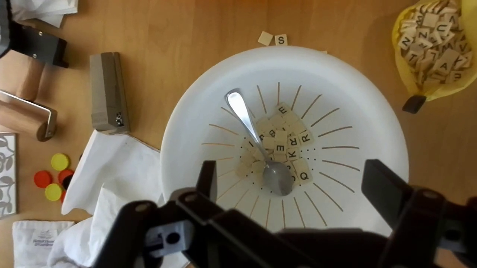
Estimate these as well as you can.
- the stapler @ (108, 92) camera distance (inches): 18
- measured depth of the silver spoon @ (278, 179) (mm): 412
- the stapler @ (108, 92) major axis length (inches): 5
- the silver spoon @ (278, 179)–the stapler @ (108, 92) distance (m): 0.31
